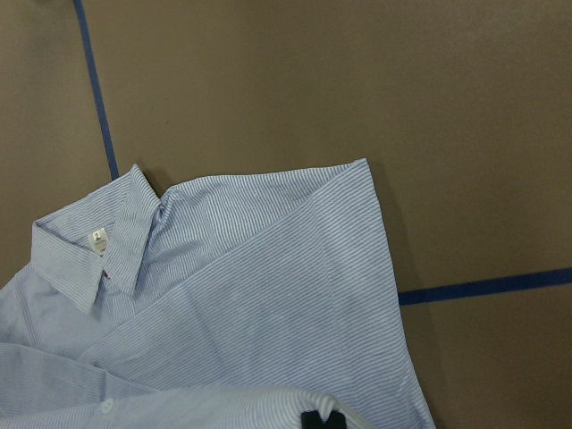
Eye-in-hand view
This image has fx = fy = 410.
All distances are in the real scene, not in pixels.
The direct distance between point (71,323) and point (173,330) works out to 13.3 cm.
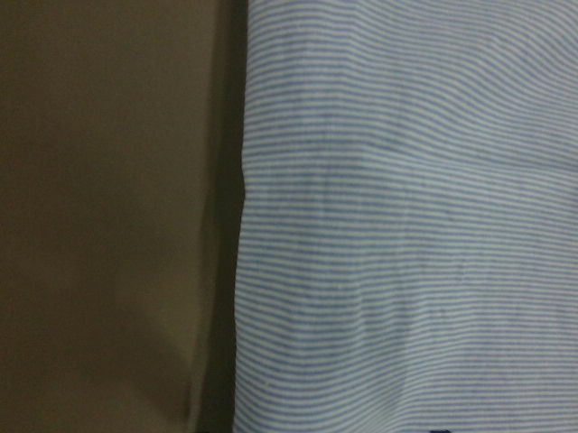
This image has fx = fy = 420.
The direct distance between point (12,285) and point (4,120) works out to 5.3 cm.
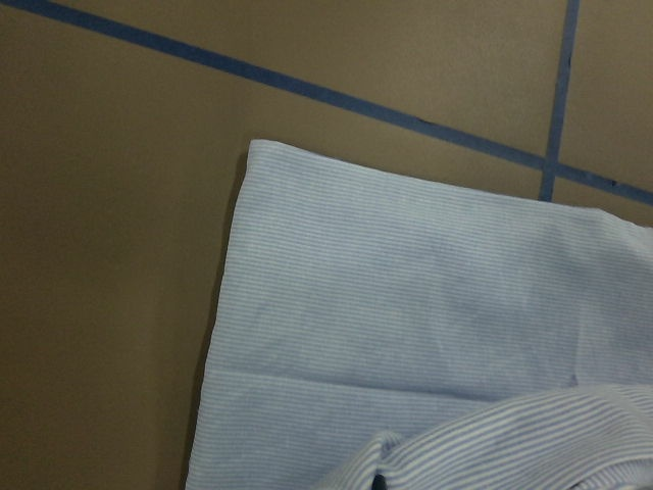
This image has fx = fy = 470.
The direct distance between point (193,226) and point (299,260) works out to 6.6 cm.
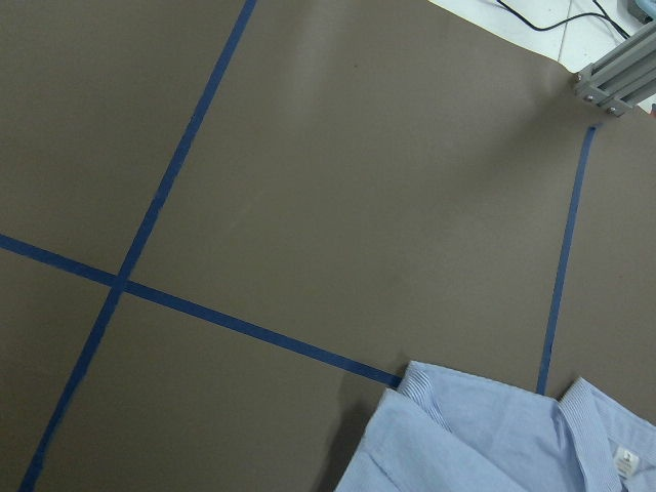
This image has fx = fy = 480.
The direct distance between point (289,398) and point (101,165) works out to 25.4 cm.
